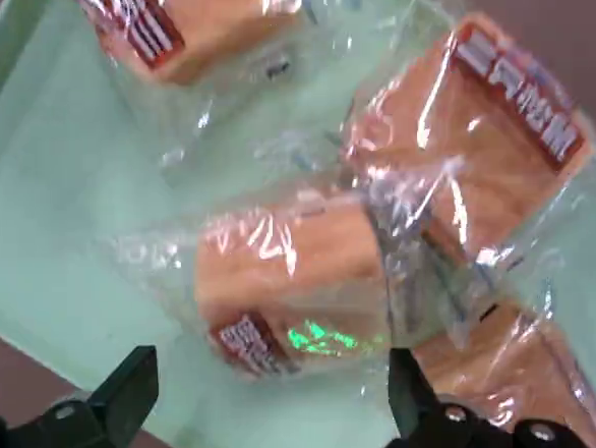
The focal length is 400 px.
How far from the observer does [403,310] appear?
0.570 feet

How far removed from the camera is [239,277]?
152mm

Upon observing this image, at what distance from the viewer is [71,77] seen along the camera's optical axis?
188 millimetres

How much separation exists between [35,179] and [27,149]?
0.015 meters

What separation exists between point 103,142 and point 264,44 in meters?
0.092

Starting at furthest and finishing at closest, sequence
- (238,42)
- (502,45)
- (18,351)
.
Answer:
(18,351), (238,42), (502,45)

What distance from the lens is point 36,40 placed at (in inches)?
7.31

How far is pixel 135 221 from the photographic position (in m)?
0.202

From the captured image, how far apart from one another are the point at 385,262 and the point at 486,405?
96 mm

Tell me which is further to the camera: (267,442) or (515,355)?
(267,442)

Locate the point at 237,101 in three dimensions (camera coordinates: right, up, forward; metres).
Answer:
(-0.029, 0.059, 0.190)

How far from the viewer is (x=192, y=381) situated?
8.69 inches

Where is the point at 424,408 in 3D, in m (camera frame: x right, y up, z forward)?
(0.033, -0.049, 0.103)

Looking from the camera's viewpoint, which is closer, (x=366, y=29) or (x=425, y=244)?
(x=425, y=244)

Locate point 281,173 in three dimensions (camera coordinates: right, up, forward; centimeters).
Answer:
(-0.8, 2.5, 19.7)

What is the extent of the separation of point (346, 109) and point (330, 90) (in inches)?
0.47

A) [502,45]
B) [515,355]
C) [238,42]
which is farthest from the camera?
[515,355]

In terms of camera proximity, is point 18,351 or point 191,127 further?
point 18,351

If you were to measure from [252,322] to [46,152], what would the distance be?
0.137m

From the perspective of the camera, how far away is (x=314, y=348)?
164mm

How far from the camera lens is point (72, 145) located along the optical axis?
194mm

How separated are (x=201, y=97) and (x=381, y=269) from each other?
0.118 metres

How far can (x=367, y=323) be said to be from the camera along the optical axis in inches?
6.23
